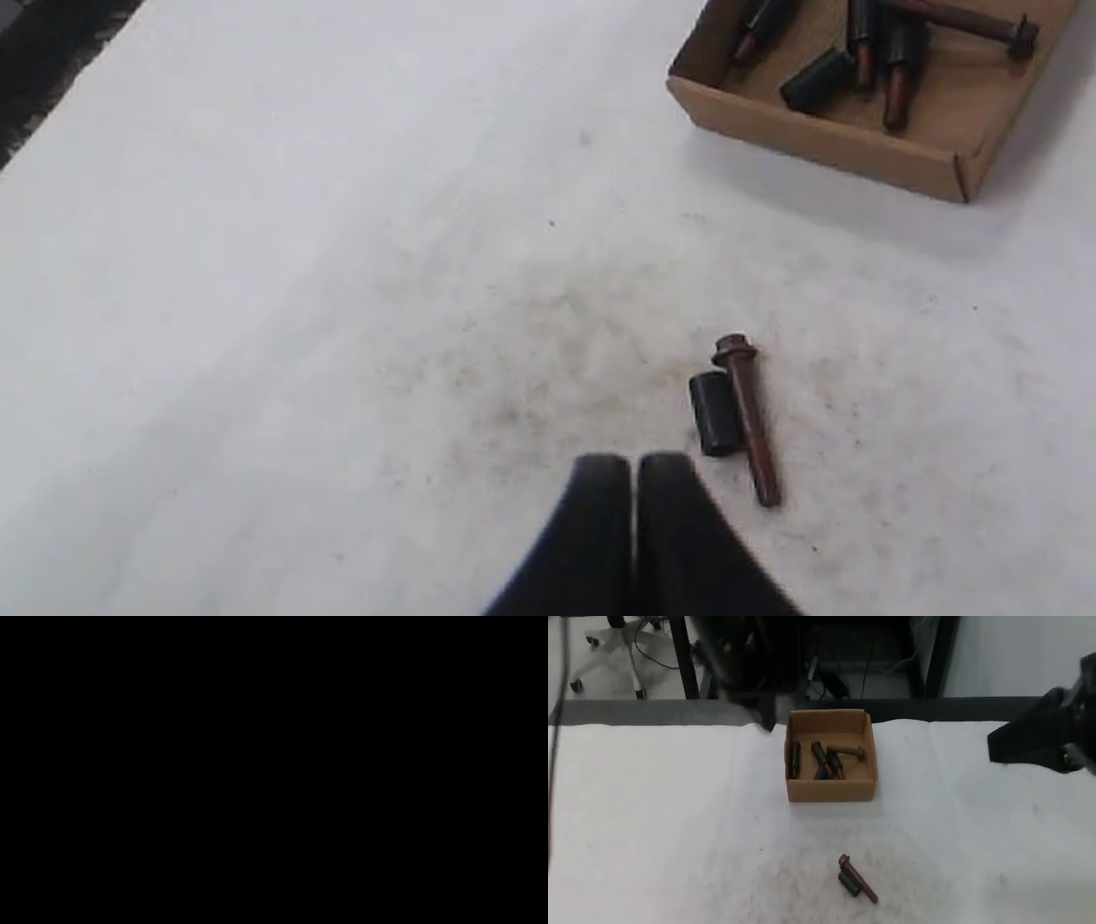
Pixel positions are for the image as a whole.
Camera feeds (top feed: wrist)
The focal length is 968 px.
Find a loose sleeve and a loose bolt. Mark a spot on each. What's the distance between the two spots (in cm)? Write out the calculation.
Loose sleeve: pixel (711, 413), depth ≈ 41.3 cm
Loose bolt: pixel (751, 427), depth ≈ 40.8 cm
Offset across the image ≈ 1.7 cm
Depth offset = 41.3 − 40.8 = 0.5 cm
Distance = √(offset across the image² + depth offset²) = √(1.7² + 0.5²) = 1.8 cm
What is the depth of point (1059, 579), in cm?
34.9
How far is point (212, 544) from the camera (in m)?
0.50
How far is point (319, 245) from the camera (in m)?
0.58
